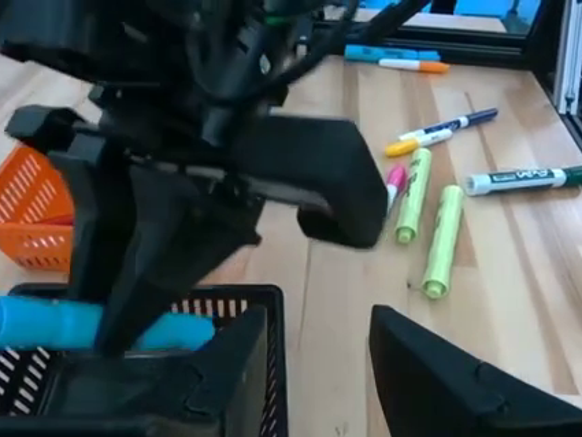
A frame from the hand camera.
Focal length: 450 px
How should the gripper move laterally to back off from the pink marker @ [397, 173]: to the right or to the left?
Left.
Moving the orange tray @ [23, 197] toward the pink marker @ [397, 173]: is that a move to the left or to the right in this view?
Right.
